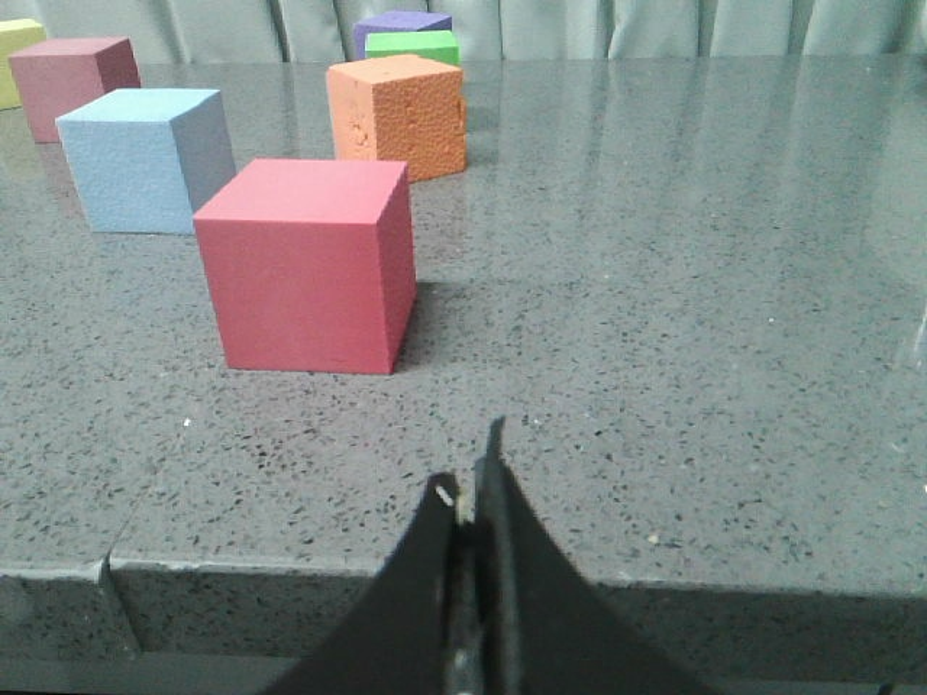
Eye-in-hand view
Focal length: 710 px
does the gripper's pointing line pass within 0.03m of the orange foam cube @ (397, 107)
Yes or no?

no

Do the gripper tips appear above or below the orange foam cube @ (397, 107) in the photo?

below

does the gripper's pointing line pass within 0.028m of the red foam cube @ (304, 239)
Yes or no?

no

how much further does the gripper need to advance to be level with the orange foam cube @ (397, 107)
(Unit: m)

0.322m

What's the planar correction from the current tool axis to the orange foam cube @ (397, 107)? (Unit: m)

left by 0.040m / up by 0.047m

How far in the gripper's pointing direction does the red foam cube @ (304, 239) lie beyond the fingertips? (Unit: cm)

13.0cm

